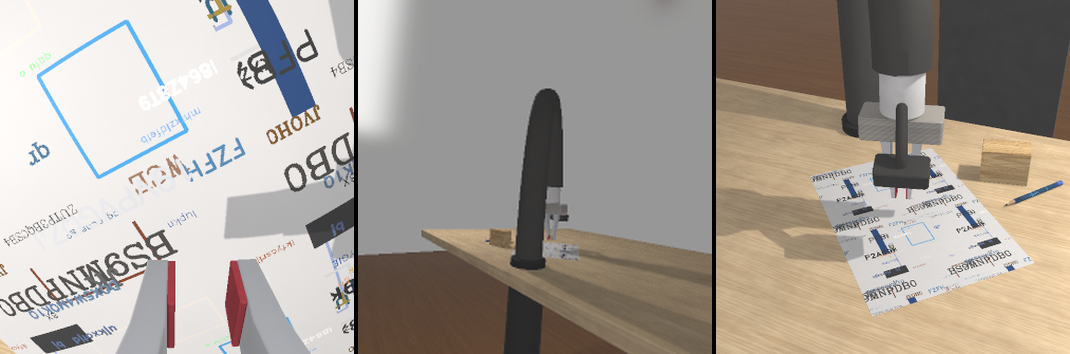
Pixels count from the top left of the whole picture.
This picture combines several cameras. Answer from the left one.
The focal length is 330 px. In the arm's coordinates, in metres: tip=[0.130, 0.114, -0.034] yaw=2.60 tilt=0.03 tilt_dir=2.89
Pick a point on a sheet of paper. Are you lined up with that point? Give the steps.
Sheet of paper: at (150, 121)
Going straight down, the gripper lands at: (192, 224)
Error right in the picture: about -0.013 m
Error up in the picture: about 0.034 m
Picture right, in the arm's axes = (cos(yaw), sin(yaw)) = (cos(2.60), sin(2.60)) = (-0.857, 0.516)
Picture up, in the arm's axes = (-sin(yaw), cos(yaw)) = (-0.516, -0.857)
Move = error right * picture right + error up * picture up = -0.013 * (-0.857, 0.516) + 0.034 * (-0.516, -0.857) = (-0.006, -0.036) m
Goal = tip + move = (0.130, 0.114) + (-0.006, -0.036) = (0.124, 0.078) m
Length of the move = sqrt((-0.006)^2 + (-0.036)^2) = 0.036 m
Lined up (within 0.02 m)? 0.036 >= 0.02, so no
